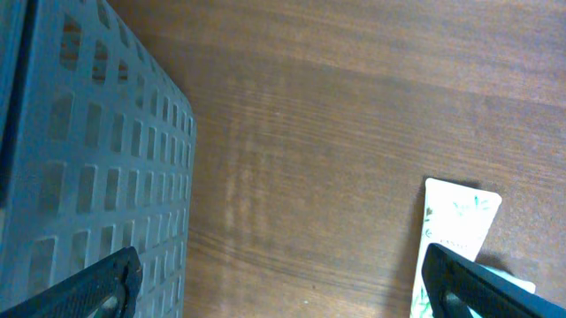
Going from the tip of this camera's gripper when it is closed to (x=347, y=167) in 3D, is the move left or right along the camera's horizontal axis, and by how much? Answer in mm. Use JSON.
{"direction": "right", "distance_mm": 79}

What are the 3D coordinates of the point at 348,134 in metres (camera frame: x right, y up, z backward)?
(0.080, 0.032, -0.364)

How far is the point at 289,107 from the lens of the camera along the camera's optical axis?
375 mm

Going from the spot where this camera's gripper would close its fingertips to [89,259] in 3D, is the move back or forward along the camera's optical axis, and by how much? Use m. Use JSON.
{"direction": "forward", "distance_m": 0.065}

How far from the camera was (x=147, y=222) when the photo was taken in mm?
235

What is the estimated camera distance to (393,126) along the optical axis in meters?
0.359

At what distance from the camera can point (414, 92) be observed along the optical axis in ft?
1.187

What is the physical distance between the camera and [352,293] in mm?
342

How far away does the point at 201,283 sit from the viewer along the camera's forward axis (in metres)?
0.360

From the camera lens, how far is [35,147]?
120 millimetres

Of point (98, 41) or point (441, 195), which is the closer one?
point (98, 41)

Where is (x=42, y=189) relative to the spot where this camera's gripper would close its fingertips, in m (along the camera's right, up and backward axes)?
(-0.105, 0.021, -0.030)

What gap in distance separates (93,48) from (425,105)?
0.347 meters

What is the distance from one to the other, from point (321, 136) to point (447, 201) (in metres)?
0.167

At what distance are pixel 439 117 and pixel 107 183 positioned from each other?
35.8 centimetres

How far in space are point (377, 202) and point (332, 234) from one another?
6.7cm

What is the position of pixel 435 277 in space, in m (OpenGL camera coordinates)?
(0.046, -0.036, -0.087)

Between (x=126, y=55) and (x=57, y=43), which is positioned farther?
(x=126, y=55)

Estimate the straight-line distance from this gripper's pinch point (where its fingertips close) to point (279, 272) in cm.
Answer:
27.8

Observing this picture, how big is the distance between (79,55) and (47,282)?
0.111 m

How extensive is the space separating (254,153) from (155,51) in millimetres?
206

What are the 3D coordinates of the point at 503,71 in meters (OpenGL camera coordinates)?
(0.273, 0.111, -0.353)

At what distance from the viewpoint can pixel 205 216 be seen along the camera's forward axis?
14.54 inches

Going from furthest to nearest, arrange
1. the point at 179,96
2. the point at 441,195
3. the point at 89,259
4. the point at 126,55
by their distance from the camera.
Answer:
1. the point at 441,195
2. the point at 179,96
3. the point at 126,55
4. the point at 89,259

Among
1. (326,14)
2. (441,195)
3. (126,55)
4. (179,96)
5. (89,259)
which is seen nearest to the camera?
(89,259)

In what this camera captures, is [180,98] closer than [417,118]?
Yes

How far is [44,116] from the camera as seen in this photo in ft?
0.405
